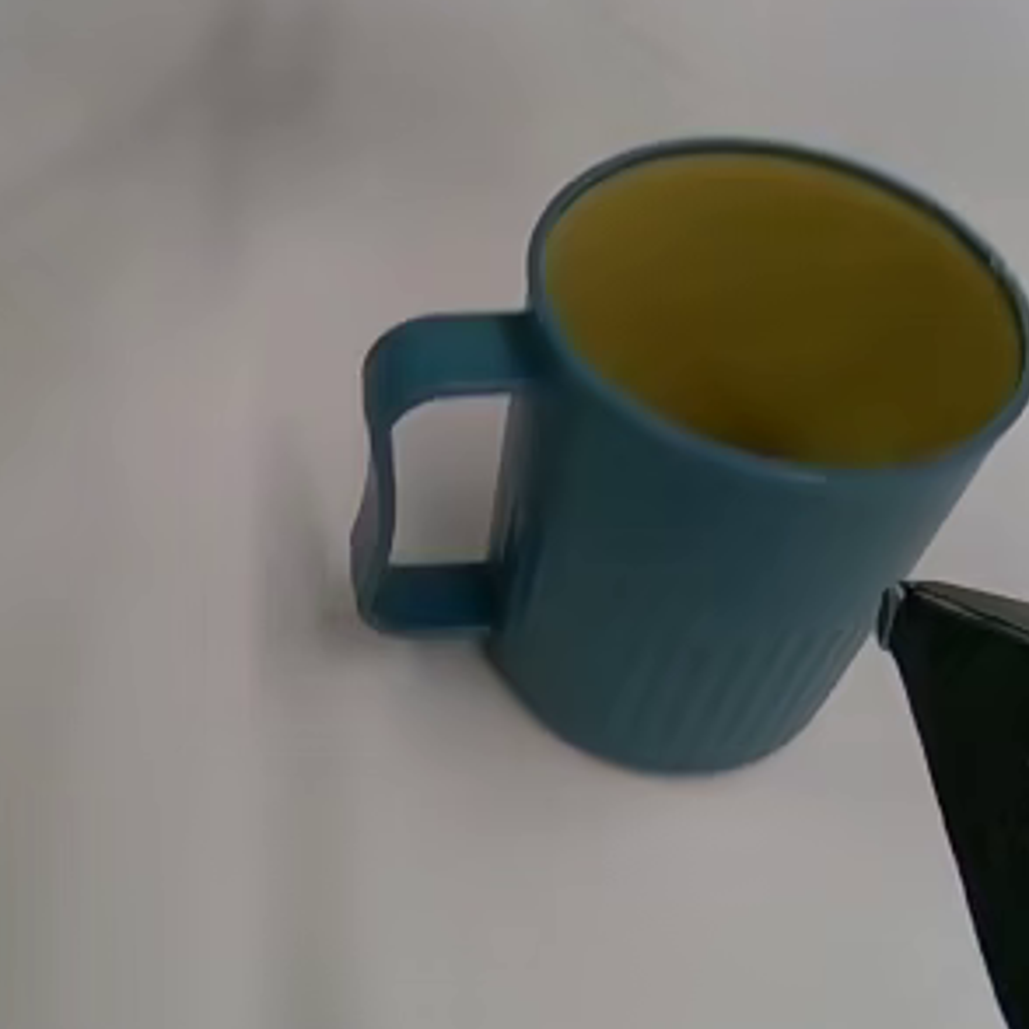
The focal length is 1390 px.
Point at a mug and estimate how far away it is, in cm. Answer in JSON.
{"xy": [663, 572], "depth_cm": 21.8}
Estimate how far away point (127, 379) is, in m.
0.324
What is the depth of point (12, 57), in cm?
39.5
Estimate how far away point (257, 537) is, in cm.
29.6
